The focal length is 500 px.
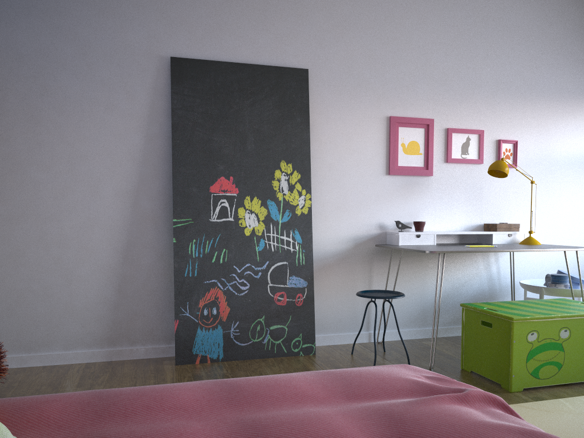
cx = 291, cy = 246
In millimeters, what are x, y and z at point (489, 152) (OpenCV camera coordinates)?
(1603, -764, 4097)

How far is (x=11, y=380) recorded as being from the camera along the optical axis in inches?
116

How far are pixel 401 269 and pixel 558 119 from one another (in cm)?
190

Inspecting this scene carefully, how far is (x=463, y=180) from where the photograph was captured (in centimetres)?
404

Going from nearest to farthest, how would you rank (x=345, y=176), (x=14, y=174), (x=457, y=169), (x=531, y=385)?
(x=531, y=385), (x=14, y=174), (x=345, y=176), (x=457, y=169)

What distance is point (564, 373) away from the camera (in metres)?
2.85

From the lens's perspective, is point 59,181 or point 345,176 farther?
point 345,176

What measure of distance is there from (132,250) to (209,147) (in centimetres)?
86

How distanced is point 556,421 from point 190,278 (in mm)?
2207

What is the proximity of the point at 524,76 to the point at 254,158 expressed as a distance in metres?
2.41

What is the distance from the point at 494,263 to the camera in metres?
4.17

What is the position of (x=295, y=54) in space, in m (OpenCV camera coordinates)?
(0.02, -1.37, 3.60)

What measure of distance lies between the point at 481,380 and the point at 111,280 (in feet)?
7.88

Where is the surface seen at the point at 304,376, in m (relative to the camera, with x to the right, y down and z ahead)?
(0.04, 0.41, 1.58)

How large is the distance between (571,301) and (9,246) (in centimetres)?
359

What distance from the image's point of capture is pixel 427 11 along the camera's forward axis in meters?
3.87

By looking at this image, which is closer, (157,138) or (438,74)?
(157,138)

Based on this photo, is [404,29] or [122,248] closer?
[122,248]

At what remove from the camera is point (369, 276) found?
12.7ft

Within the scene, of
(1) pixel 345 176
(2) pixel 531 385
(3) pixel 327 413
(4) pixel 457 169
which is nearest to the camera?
(3) pixel 327 413

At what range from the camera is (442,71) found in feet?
12.9

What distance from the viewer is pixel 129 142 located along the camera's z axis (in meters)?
3.32

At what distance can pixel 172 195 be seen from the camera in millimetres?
3414
